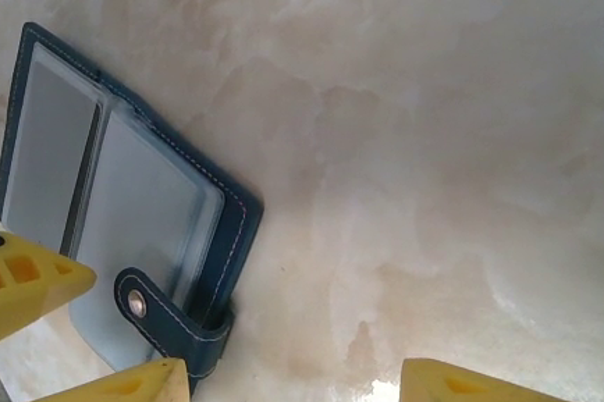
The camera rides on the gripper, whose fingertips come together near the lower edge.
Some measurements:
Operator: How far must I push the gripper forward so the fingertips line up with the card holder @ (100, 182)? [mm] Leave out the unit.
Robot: 125
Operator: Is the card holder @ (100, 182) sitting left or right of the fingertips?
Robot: left
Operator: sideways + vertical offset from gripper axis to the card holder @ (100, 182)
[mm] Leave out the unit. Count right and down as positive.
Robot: -75, 23
